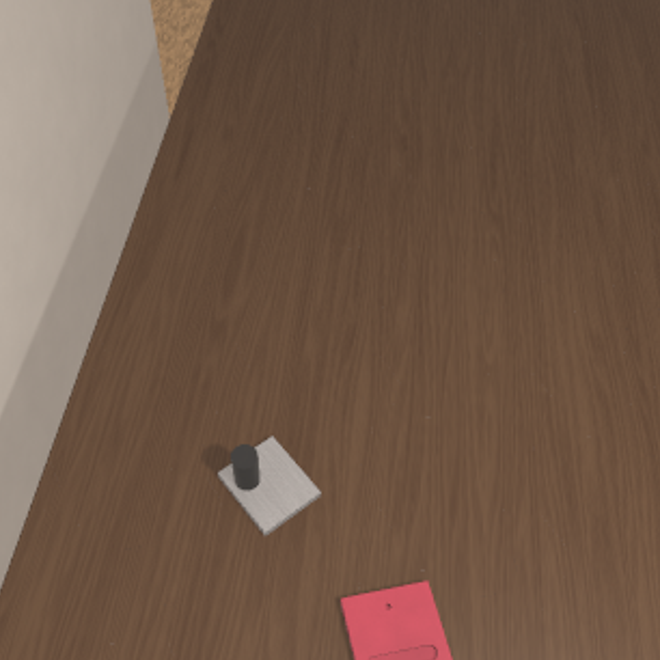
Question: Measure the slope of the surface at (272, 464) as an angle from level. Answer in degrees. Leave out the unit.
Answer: 1

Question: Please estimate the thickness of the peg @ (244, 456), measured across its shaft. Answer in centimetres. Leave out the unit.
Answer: 2.3

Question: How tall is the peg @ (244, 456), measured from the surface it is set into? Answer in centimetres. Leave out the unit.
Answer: 4.4

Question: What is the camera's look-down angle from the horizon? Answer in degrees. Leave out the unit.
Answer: 53

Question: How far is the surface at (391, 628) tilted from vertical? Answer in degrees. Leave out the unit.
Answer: 90

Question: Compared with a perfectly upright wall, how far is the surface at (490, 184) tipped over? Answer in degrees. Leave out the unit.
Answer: 90

